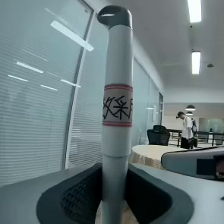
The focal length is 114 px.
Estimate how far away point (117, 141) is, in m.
0.078
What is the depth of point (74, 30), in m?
0.991
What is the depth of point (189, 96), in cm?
371.3
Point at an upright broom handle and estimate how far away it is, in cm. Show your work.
Location: (115, 135)
Edge pixels: (102, 137), (131, 137)
Span in pixels = 131 - 102 = 29 px
True span ≈ 2.1 cm
Depth = focal length × true span / span in pixels = 114 × 2.1 / 29 = 8.3 cm
